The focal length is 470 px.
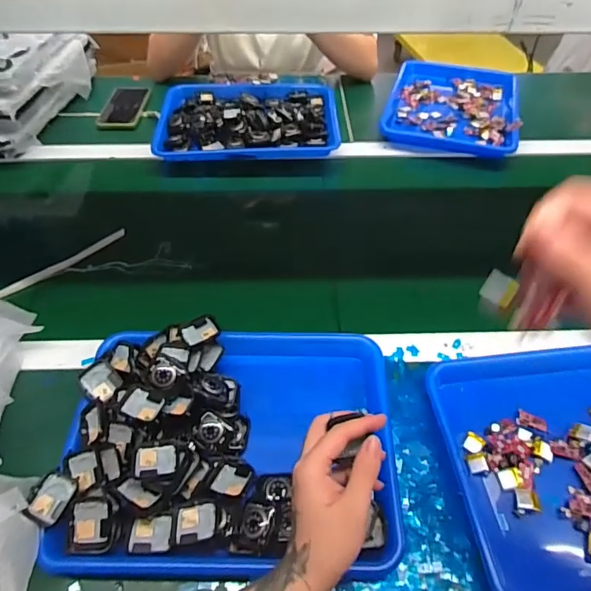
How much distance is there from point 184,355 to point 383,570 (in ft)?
0.942

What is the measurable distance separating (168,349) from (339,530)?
266 mm

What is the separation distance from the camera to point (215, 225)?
3.332 ft

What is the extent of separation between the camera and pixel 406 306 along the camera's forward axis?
0.699 metres

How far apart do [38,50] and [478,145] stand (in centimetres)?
80.3

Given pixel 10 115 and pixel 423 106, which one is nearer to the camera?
pixel 10 115

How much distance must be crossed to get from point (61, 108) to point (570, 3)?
89.3 cm

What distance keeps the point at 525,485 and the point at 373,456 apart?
0.196 meters

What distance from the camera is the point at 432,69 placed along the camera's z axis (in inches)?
39.33

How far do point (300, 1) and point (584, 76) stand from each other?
117.5cm

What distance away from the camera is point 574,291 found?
271 mm

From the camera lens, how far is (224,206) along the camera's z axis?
1.021 m

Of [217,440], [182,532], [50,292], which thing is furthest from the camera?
[50,292]

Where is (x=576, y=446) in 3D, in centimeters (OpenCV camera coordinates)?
(29.5, 15.8, 49.0)

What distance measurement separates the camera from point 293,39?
1.019 m

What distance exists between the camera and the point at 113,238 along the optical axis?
0.708m

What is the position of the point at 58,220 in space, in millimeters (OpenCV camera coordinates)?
(-488, -154, 960)

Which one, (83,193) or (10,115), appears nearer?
(10,115)

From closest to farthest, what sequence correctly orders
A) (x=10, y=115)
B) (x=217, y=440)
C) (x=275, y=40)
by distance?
(x=217, y=440), (x=10, y=115), (x=275, y=40)

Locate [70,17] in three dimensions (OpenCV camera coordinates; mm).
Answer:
(-146, -181, 299)

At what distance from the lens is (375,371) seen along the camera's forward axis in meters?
0.529

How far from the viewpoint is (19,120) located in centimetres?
79.5

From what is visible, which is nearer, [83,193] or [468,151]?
[468,151]
